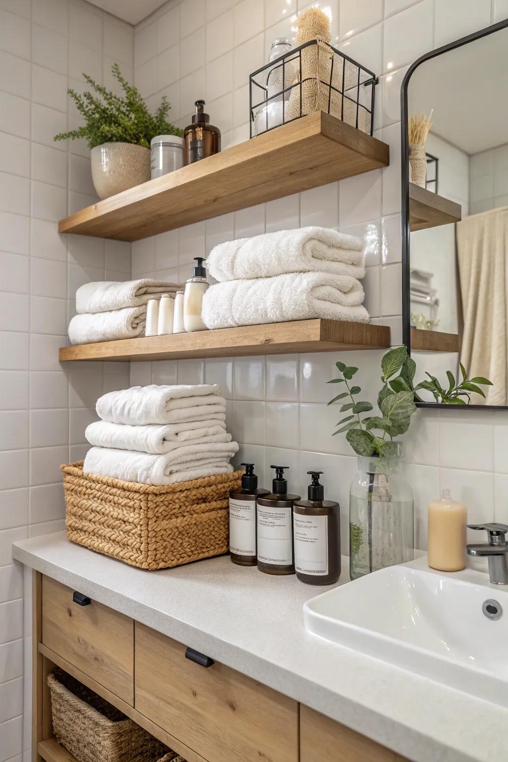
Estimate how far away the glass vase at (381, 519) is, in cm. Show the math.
Endpoints: (388, 444), (388, 566)
Physical size ~ 23.7 cm
Size in pixels = 566 - 444 = 122 px
Focal length ~ 570 px
Depth = focal length * physical size / size in pixels = 570 * 23.7 / 122 = 110.7 cm
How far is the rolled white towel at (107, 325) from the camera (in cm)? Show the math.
Endpoints: (67, 331), (145, 321)
Physical size ~ 21.4 cm
Size in pixels = sqrt((145 - 67)**2 + (331 - 321)**2) = 79 px
Depth = focal length * physical size / size in pixels = 570 * 21.4 / 79 = 154.4 cm
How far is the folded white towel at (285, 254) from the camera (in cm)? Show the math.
Endpoints: (208, 256), (365, 254)
Physical size ~ 31.4 cm
Size in pixels = sqrt((365 - 208)**2 + (256 - 254)**2) = 157 px
Depth = focal length * physical size / size in pixels = 570 * 31.4 / 157 = 114.0 cm
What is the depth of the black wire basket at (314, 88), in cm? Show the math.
Endpoints: (248, 83), (378, 83)
Physical size ~ 27.0 cm
Size in pixels = 378 - 248 = 130 px
Depth = focal length * physical size / size in pixels = 570 * 27.0 / 130 = 118.4 cm
